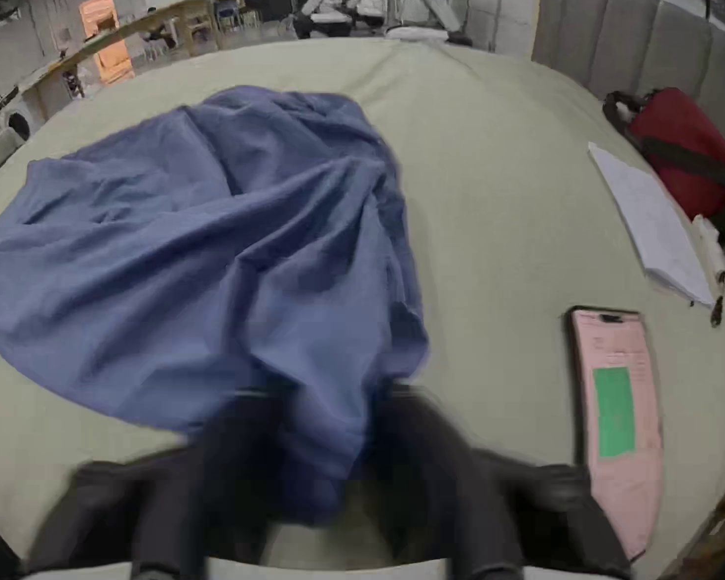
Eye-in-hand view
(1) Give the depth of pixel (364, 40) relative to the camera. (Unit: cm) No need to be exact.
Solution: 58 cm
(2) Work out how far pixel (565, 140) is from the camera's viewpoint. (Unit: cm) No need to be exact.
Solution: 26 cm
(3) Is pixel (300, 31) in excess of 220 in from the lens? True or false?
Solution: false
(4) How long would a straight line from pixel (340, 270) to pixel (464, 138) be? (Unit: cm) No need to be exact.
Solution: 21 cm
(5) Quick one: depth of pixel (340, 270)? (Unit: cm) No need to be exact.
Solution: 12 cm
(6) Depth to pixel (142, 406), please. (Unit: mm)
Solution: 87 mm
